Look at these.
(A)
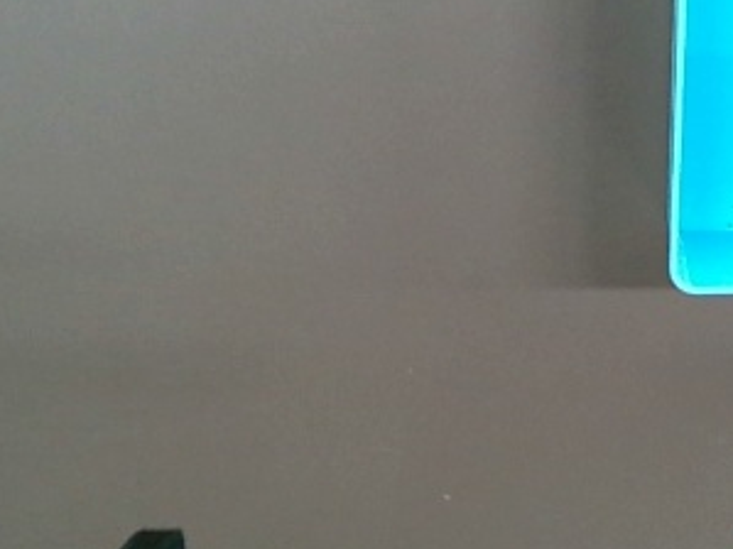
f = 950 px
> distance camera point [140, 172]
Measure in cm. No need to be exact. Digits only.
65
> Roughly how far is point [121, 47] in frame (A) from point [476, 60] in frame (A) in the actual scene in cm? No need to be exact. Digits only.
23
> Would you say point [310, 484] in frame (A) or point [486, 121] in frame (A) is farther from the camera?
point [310, 484] in frame (A)
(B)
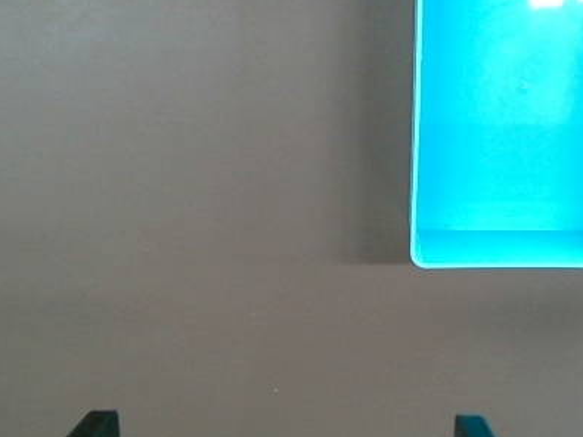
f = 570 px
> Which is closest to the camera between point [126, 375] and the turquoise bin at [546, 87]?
turquoise bin at [546, 87]
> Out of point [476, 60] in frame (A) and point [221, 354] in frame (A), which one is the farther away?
point [221, 354] in frame (A)
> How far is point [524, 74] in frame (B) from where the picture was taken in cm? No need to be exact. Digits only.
56
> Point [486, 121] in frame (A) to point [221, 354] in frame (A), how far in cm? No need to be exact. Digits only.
24
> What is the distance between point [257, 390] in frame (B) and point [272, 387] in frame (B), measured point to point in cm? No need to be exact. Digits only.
2
